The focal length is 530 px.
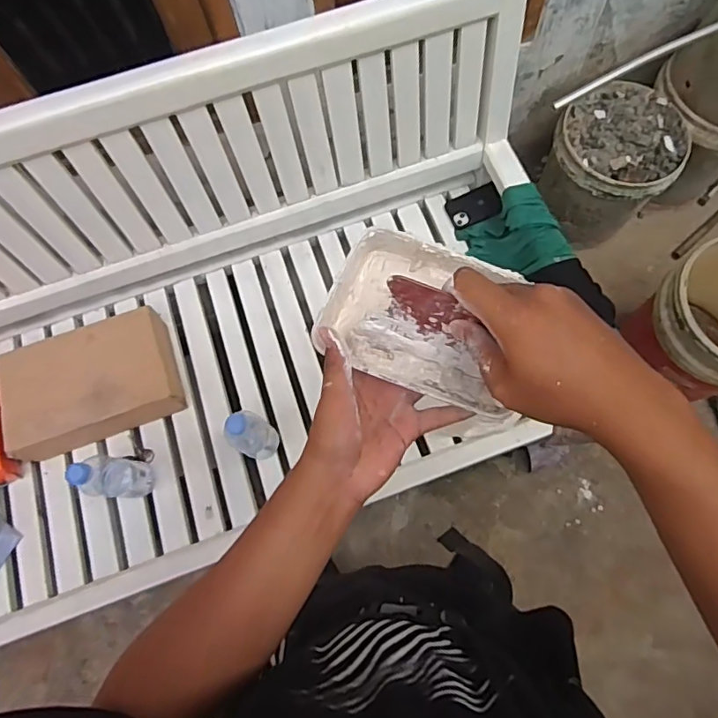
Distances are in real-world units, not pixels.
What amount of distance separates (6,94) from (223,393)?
26.42 inches

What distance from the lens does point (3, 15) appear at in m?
0.95

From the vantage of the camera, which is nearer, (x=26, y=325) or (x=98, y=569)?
(x=98, y=569)

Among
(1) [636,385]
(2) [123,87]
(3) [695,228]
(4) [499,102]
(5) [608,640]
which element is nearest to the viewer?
(1) [636,385]

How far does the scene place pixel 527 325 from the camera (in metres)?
0.31

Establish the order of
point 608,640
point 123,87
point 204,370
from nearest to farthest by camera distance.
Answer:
point 123,87, point 204,370, point 608,640

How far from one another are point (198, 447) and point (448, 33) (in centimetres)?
92.3

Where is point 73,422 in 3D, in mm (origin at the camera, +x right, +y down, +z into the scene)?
(-554, 120, 1062)

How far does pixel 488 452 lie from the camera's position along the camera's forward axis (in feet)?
3.46

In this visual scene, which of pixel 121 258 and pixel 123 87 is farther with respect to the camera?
pixel 121 258

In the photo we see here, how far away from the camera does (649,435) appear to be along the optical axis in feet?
0.96

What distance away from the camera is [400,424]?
441 mm

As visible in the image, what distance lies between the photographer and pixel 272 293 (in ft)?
4.08

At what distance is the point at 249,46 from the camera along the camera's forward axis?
0.79 m

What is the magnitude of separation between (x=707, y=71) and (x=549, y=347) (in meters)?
1.38

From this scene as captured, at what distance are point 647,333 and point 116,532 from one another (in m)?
1.28

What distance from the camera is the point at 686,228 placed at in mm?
1672

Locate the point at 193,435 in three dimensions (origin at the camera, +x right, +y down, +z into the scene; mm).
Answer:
(-342, 155, 1131)

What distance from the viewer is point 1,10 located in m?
0.94

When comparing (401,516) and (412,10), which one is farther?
(401,516)

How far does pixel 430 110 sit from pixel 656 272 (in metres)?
1.01

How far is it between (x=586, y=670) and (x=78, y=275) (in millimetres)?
1445

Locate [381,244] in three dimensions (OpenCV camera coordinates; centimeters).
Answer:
(1.9, -9.5, 43.7)
